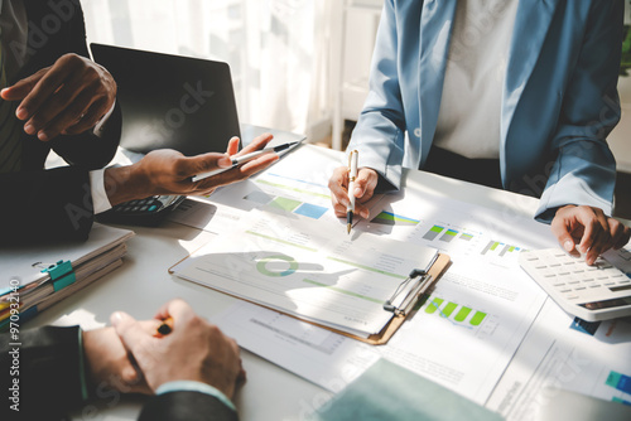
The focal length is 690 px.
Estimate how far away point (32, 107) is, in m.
0.729
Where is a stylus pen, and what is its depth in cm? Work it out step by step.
Position in the image: (245, 159)
Opposite edges: (193, 179), (297, 141)
Span in the image = sqrt((297 - 193)^2 + (179 - 141)^2) = 111 px
True span: about 12.4 cm
Distance from the camera = focal length * true span / span in the image = 690 * 12.4 / 111 = 77.1 cm
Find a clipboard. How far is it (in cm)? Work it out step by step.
Position in the image: (398, 313)
Opposite edges: (171, 272), (425, 295)
Span in the image = sqrt((425 - 171)^2 + (295 - 272)^2) = 255 px
True span: about 26.1 cm
Distance from the camera = focal length * true span / span in the image = 690 * 26.1 / 255 = 70.6 cm
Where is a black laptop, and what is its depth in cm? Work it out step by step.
Position in the image: (171, 100)
Opposite edges: (92, 56), (240, 135)
Span in the image = sqrt((240 - 92)^2 + (135 - 56)^2) = 168 px
True span: about 23.8 cm
Distance from the camera = focal length * true span / span in the image = 690 * 23.8 / 168 = 97.8 cm
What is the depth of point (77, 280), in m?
0.720
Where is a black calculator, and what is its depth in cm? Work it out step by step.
Position in the image: (141, 211)
Opposite edges: (96, 219), (186, 197)
Span in the image = sqrt((186 - 96)^2 + (219 - 197)^2) = 93 px
True span: about 11.1 cm
Distance from the camera = focal length * true span / span in the image = 690 * 11.1 / 93 = 82.4 cm
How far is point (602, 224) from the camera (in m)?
0.767
